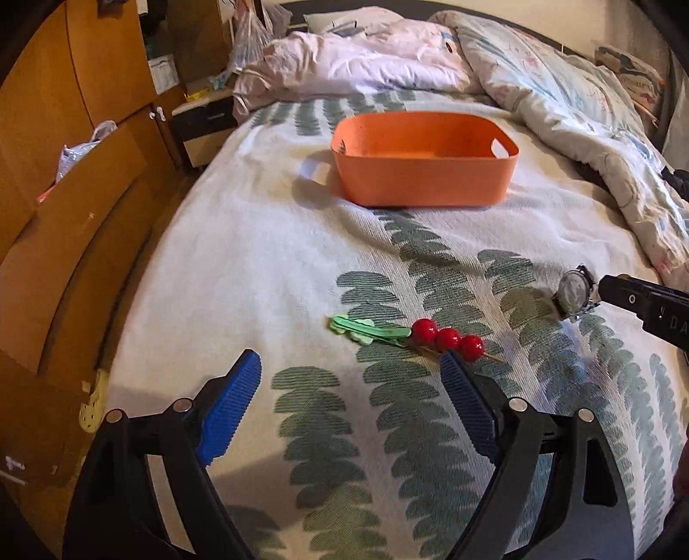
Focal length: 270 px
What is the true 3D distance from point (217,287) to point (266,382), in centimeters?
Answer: ~9.8 centimeters
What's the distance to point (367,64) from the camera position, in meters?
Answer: ~0.495 meters
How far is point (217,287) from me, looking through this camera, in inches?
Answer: ~8.4 inches
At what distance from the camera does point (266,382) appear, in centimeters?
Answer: ~16.4 centimeters
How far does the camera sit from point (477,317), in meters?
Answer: ~0.189 meters
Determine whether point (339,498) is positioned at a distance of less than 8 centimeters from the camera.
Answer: no
